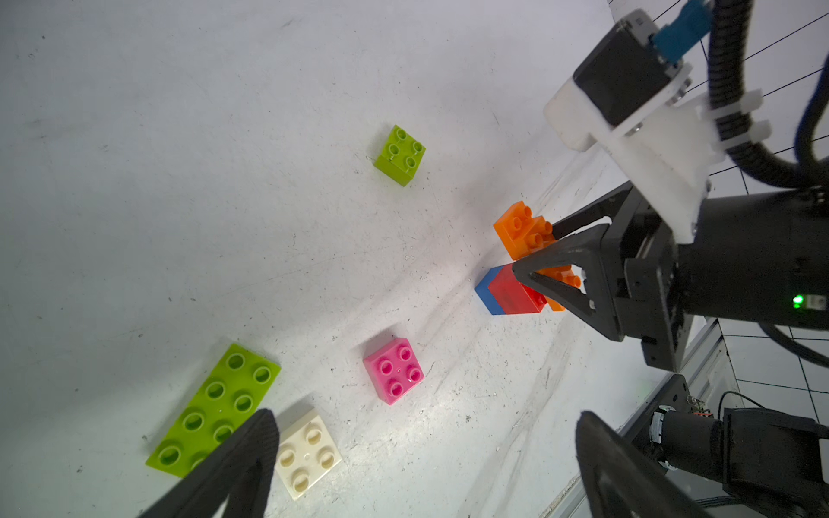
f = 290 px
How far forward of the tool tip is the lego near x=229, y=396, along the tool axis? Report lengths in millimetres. 51 mm more.
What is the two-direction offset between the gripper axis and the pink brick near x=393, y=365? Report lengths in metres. Move the gripper 0.025 m left and 0.065 m down.
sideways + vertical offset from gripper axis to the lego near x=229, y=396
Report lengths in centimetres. Aligning the claw with the lego near x=229, y=396 in the tool frame takes 11.2 cm left and 5.0 cm down.
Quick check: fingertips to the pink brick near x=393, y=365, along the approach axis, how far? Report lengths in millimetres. 88 mm from the fingertips.
